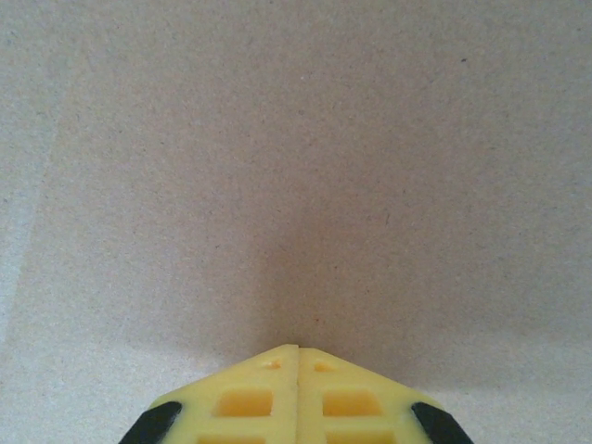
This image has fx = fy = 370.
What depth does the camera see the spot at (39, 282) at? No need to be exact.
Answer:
roughly 4 in
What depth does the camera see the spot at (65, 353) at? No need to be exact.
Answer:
roughly 4 in
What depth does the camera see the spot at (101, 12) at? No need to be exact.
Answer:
roughly 3 in
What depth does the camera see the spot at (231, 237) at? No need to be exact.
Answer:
roughly 3 in
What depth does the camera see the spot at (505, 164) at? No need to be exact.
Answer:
roughly 3 in
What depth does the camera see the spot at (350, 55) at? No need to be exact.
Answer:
roughly 3 in
